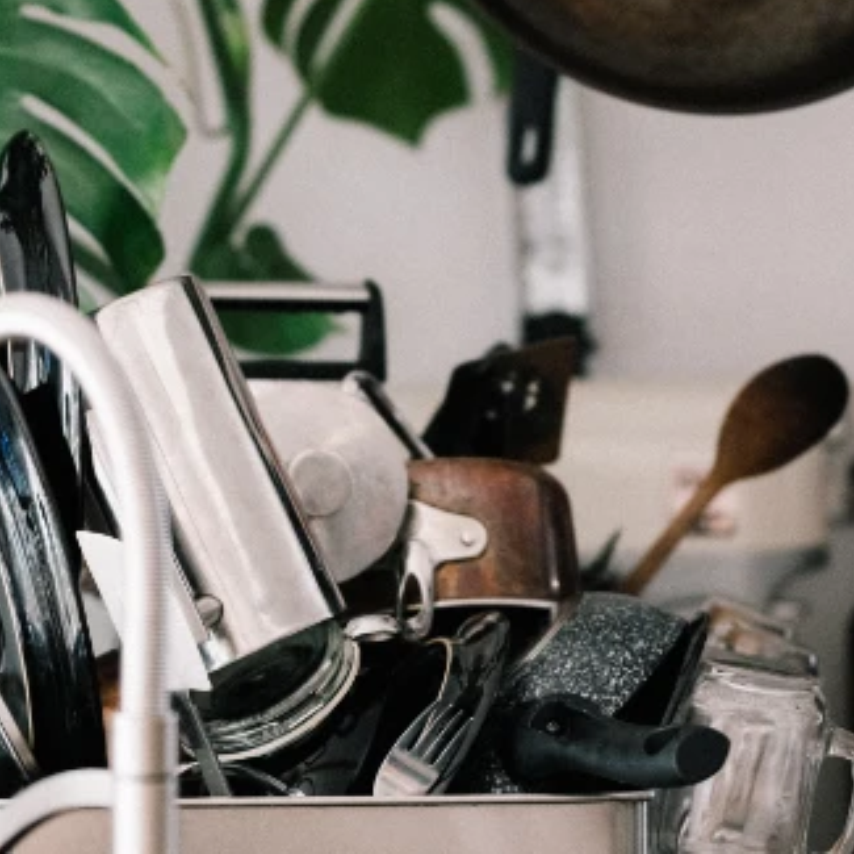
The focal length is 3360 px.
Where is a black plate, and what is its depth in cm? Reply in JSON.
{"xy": [19, 574], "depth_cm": 163.9}
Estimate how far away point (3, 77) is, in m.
2.098
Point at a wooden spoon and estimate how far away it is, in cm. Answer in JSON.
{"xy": [758, 442], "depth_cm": 199.4}
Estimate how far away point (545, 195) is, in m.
2.534
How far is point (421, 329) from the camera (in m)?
2.576
